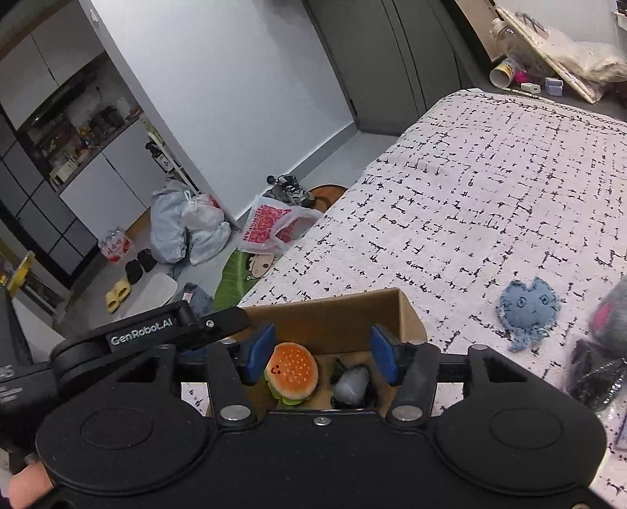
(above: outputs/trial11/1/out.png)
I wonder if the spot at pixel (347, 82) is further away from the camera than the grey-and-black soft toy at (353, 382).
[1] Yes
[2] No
[1]
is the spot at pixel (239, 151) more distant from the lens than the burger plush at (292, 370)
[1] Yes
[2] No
[1]
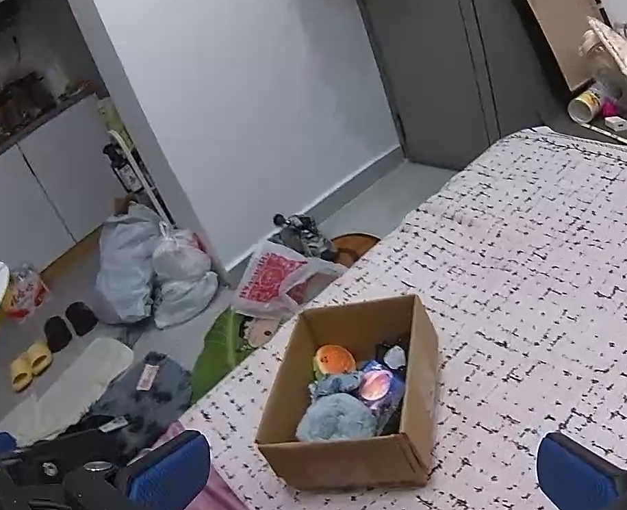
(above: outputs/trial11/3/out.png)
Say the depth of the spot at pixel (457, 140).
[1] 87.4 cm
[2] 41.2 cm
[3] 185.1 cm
[3]
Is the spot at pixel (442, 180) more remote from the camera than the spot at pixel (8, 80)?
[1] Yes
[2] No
[2]
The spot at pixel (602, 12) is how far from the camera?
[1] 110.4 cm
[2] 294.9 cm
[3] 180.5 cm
[1]
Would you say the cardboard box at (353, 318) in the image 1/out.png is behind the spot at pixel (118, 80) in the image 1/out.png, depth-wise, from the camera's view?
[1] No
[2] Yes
[1]
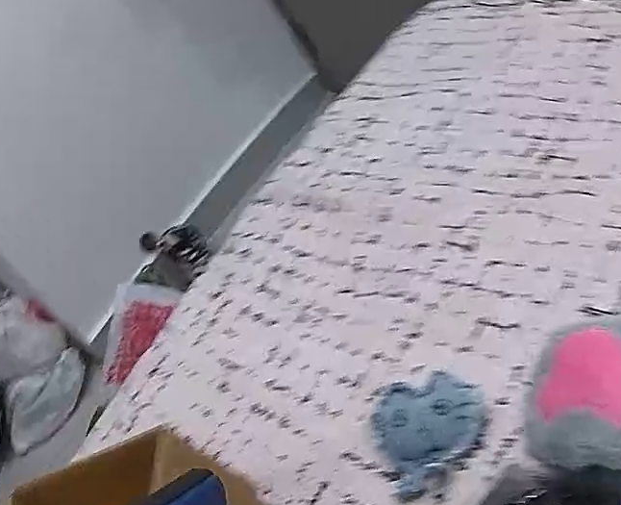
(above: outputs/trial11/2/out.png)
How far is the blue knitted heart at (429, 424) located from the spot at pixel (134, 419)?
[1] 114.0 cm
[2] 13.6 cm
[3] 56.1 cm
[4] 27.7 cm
[4]
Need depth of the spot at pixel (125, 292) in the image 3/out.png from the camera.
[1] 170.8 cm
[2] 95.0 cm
[1]
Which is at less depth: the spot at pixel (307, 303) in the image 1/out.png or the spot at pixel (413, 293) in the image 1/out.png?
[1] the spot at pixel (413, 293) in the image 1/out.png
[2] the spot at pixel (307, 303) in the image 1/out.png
[2]
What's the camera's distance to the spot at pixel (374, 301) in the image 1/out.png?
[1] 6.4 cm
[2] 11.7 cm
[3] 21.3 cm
[3]
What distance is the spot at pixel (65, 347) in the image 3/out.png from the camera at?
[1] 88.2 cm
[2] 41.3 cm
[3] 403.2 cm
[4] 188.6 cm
[4]
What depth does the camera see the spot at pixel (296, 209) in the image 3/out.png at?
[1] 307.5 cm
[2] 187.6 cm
[2]
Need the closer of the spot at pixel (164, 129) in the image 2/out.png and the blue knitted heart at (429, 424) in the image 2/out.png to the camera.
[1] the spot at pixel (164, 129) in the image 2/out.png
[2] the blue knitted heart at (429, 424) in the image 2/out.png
[2]
